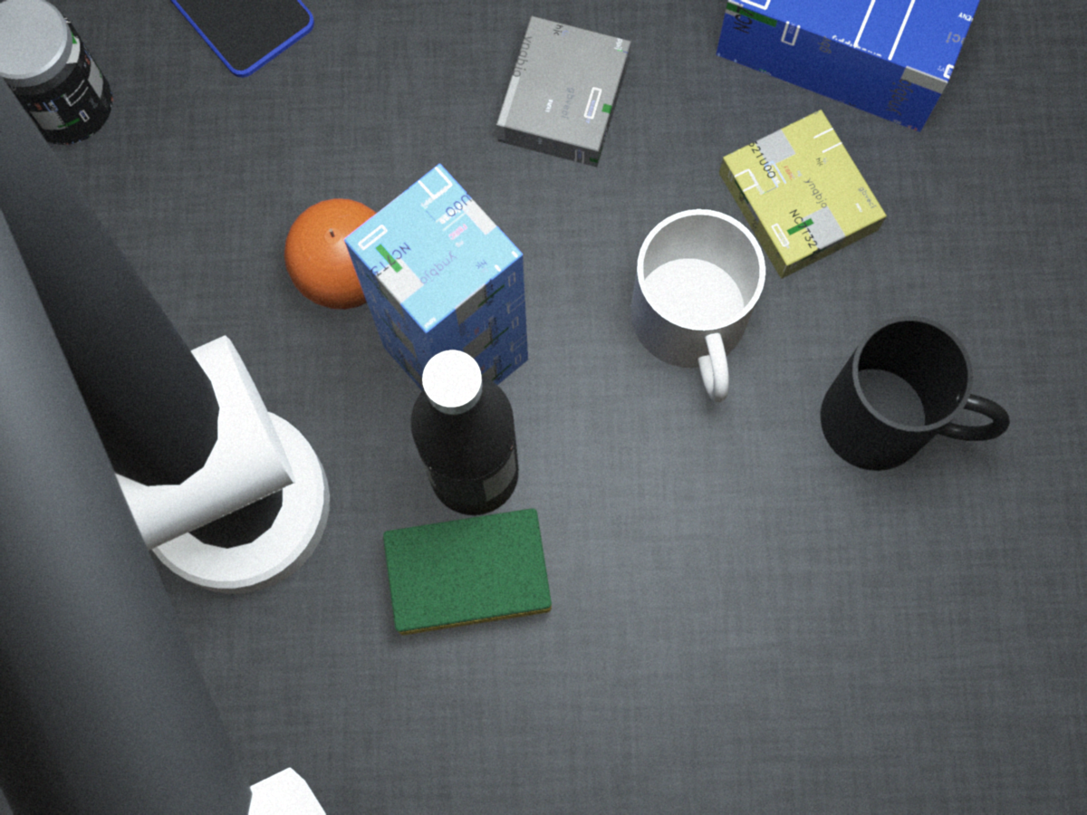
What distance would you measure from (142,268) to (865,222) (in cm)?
49.9

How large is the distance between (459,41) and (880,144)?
31.0 cm

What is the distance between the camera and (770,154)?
1028 millimetres

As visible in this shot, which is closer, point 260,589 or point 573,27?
point 260,589

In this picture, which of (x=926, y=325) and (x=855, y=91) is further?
(x=855, y=91)

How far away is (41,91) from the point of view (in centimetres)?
98.2

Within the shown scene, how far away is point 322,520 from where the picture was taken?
97.1 centimetres

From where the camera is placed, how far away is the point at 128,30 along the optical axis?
1086mm

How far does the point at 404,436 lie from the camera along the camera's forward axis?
1008 mm

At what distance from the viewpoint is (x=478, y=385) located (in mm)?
778

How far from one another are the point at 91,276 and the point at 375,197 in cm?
44.9

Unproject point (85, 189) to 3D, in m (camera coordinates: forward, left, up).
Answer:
(1.055, 0.323, 0.154)

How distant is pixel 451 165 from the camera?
41.65 inches

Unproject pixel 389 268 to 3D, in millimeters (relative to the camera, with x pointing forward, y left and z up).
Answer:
(819, 84, 76)

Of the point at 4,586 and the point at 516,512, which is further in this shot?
the point at 516,512

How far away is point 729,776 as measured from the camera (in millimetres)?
952

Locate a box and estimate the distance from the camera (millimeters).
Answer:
(563, 91), 1040 millimeters

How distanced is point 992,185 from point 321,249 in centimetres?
47.0
